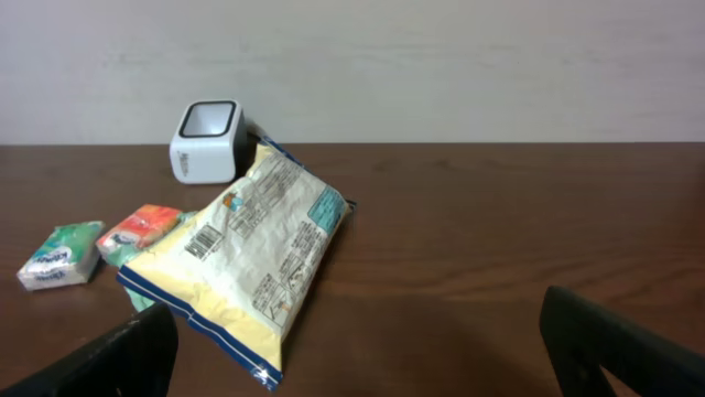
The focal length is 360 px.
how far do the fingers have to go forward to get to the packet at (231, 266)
About 14.3 centimeters along the axis.

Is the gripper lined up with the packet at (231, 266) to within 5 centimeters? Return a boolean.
False

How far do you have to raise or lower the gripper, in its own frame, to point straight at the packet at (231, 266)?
Go 8.2 centimeters down.

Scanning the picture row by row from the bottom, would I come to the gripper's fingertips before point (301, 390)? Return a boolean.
False.

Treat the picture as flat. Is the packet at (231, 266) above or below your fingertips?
The packet at (231, 266) appears above the fingertips in the picture.

